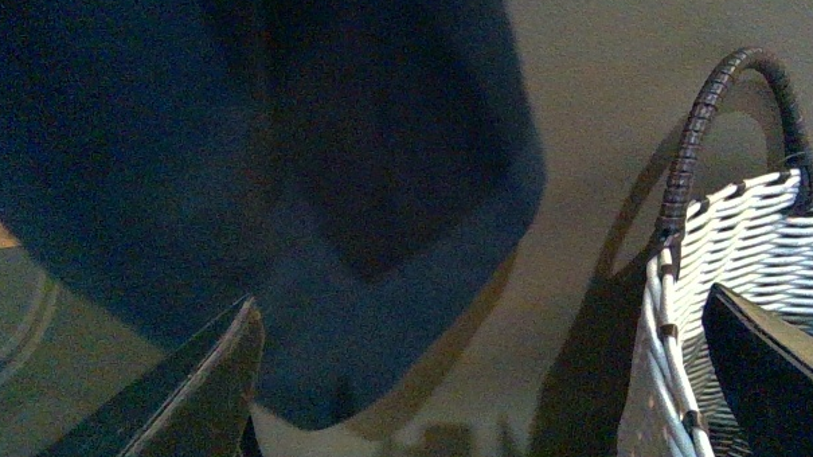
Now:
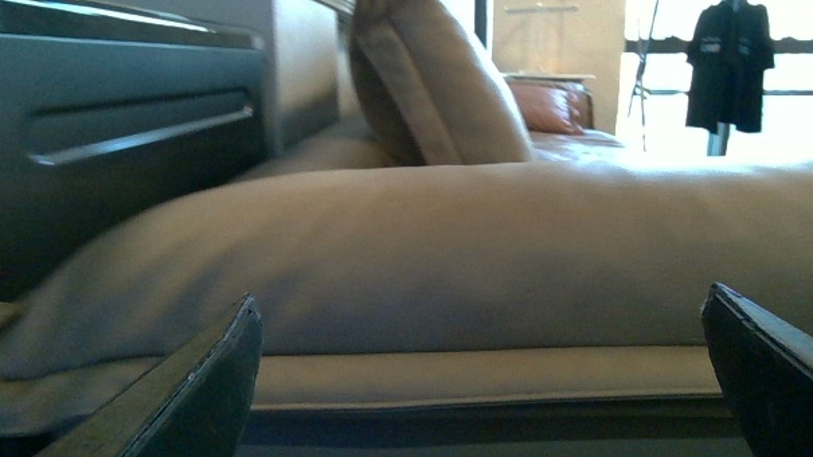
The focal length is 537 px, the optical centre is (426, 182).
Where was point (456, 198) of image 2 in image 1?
out of view
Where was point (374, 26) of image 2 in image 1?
out of view
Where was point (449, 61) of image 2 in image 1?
out of view
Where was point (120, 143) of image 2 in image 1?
out of view
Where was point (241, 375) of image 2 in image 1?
on the gripper
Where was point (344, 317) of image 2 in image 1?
out of view
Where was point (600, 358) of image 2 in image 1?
out of view
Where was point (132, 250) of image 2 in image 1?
out of view
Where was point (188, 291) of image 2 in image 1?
out of view
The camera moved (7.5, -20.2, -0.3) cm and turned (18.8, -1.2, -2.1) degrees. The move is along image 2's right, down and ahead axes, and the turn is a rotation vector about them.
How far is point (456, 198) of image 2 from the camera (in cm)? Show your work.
In image 1: out of view, so can't triangulate
Depth by eye ≈ 31.8 cm
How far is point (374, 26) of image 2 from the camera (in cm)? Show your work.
In image 1: out of view, so can't triangulate
Depth by eye ≈ 57.8 cm
